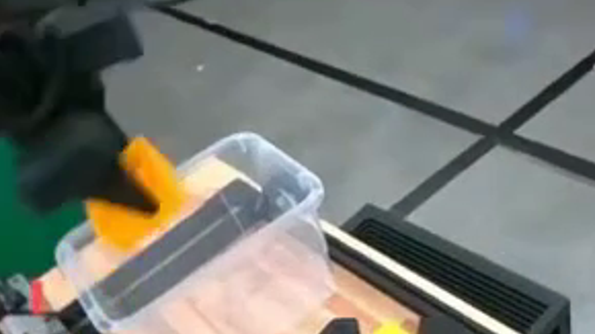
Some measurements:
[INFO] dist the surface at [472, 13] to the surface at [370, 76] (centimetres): 59
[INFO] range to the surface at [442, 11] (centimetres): 311
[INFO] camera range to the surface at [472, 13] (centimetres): 301
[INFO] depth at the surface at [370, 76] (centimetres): 283
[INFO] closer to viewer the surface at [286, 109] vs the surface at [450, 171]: surface at [450, 171]
